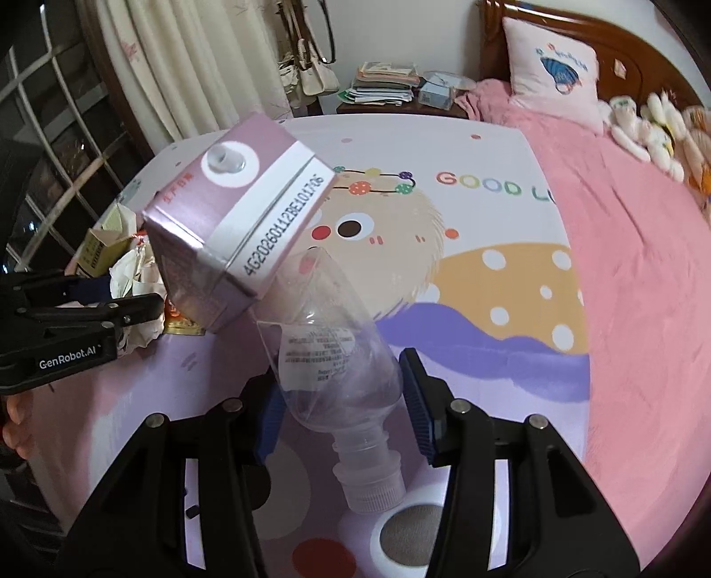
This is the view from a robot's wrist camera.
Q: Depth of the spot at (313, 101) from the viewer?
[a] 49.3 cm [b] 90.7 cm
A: [b]
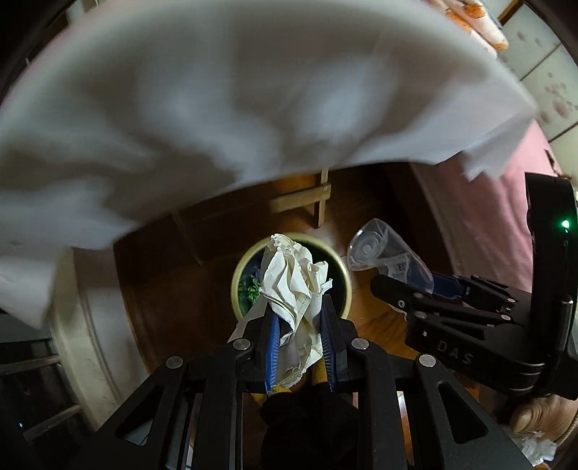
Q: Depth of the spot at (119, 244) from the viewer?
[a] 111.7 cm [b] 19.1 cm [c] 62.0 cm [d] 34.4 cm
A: [c]
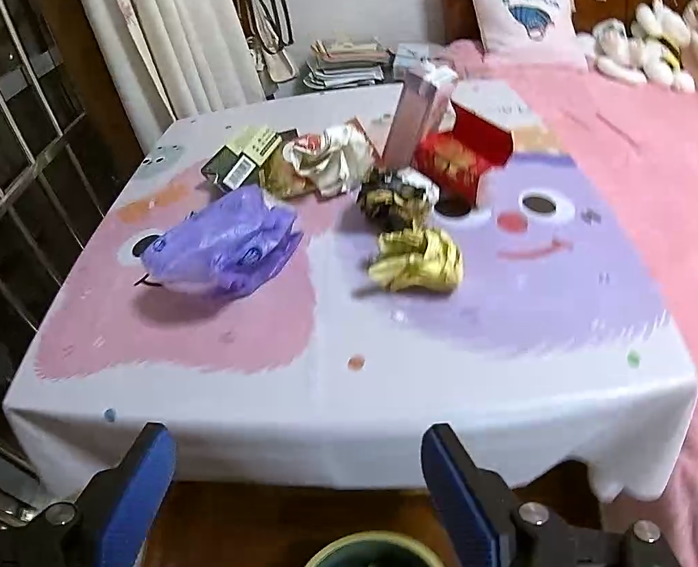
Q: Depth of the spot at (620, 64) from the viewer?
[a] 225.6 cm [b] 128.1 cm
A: [b]
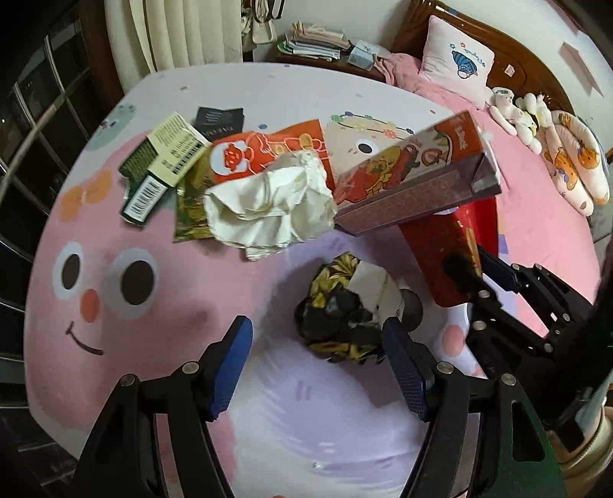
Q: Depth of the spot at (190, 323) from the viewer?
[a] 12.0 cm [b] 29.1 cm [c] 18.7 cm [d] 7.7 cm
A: [c]
